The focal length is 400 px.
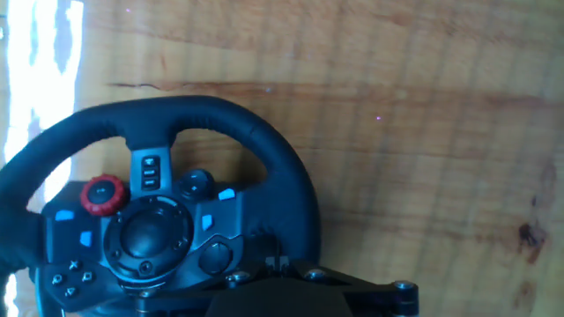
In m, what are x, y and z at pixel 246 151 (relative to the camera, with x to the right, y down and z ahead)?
(-0.046, -0.003, 0.475)

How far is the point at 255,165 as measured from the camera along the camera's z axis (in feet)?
1.569

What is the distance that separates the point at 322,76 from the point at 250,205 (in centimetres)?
19.3

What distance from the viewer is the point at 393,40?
0.440m

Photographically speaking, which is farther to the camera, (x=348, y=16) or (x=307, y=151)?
(x=307, y=151)

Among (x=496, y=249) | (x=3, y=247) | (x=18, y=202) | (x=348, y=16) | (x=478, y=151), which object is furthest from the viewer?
(x=496, y=249)

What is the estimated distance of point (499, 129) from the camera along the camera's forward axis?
46.5cm

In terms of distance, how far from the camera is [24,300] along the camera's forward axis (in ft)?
1.721

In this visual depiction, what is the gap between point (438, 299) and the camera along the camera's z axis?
1.724ft

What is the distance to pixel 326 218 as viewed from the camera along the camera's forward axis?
1.629 feet

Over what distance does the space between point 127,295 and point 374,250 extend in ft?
1.018

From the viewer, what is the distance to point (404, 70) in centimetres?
44.8

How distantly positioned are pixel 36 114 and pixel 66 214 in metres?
0.197

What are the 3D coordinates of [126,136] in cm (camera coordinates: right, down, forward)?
(-14.3, -1.6, 36.2)

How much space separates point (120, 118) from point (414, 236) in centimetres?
36.8

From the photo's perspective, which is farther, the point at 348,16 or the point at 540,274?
the point at 540,274

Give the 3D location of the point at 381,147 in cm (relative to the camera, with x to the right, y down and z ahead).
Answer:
(11.4, -0.9, 47.2)

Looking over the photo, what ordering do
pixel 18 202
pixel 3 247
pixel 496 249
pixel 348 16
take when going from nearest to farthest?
pixel 3 247 → pixel 18 202 → pixel 348 16 → pixel 496 249

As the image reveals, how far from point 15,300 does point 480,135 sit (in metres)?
0.625

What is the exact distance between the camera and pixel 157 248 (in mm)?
316

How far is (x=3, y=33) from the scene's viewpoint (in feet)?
1.438

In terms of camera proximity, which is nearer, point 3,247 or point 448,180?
point 3,247

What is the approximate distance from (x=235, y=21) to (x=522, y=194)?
396mm
